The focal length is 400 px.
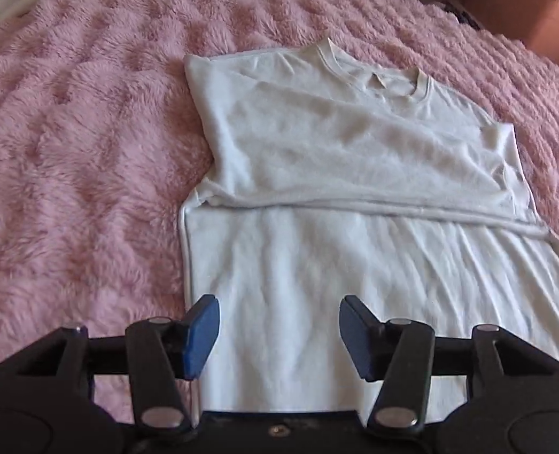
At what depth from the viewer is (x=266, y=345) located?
279 millimetres

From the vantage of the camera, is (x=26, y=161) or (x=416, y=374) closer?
(x=416, y=374)

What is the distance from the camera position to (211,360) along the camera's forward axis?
0.852ft

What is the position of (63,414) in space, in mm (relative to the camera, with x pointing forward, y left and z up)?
(55, 37, -32)

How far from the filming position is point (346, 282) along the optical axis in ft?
1.073

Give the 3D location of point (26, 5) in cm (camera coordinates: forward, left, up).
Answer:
(44.5, 38.8, 33.2)

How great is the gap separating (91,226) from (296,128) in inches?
9.34

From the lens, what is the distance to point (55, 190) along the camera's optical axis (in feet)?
0.954

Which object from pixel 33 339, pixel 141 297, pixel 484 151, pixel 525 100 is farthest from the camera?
pixel 525 100

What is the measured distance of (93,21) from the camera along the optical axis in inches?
16.83

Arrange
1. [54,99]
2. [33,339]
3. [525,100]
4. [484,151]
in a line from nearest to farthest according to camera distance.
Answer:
[33,339]
[54,99]
[484,151]
[525,100]

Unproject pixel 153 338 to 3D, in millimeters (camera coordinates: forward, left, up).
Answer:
(91, 31, -27)

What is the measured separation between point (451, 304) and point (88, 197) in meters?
0.332

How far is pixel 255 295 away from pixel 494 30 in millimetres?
1677

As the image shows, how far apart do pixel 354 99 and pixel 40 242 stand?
395 millimetres

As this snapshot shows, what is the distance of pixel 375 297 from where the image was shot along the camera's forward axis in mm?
325

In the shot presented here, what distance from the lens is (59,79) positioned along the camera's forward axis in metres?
0.354

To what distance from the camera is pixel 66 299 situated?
24.0 cm

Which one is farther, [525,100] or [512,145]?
[525,100]

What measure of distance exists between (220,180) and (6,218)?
7.49 inches

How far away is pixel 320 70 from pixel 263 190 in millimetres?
239

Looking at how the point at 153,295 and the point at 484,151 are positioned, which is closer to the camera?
the point at 153,295

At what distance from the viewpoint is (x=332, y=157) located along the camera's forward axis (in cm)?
41.1
